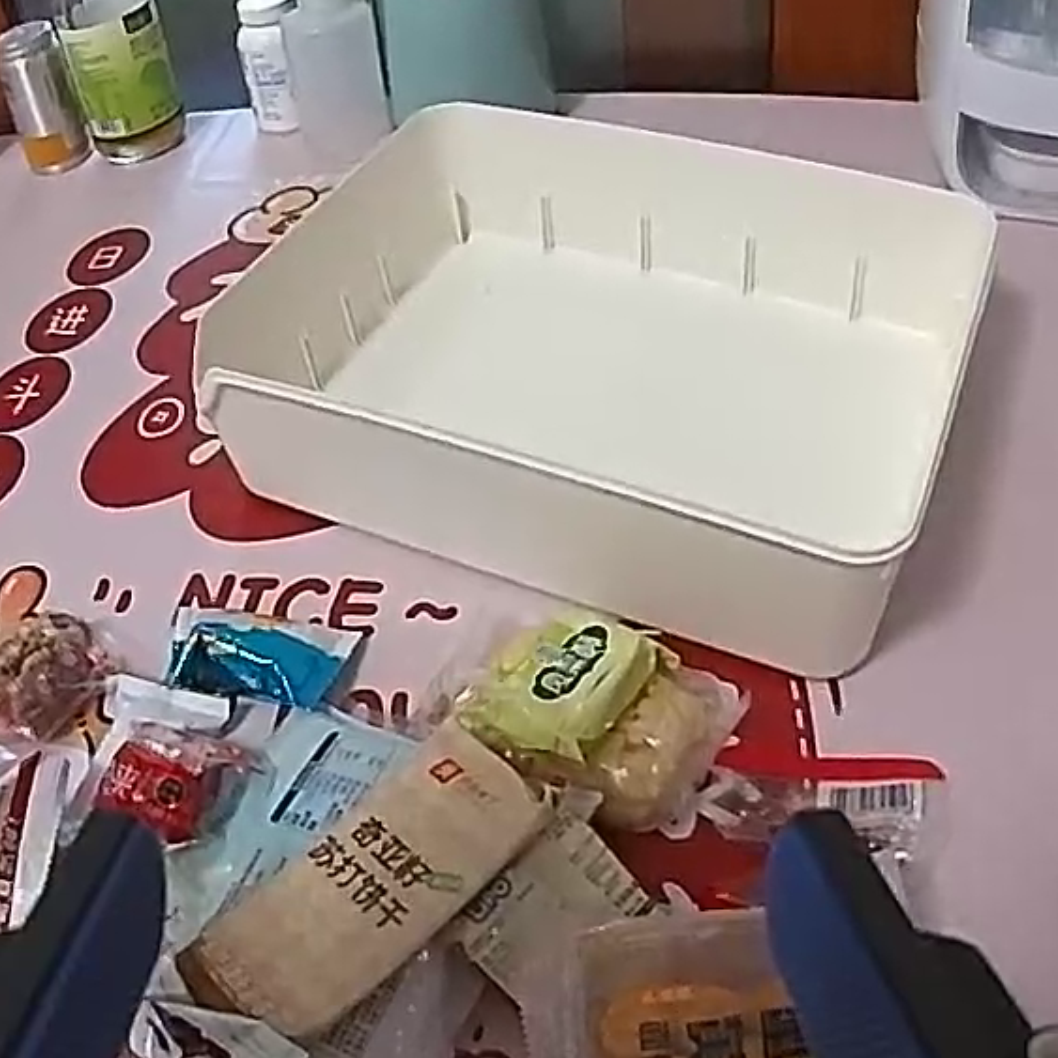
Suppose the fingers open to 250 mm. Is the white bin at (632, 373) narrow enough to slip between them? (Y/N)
N
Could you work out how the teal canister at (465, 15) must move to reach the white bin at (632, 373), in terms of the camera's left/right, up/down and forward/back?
83 mm to the right, 242 mm down, 102 mm back
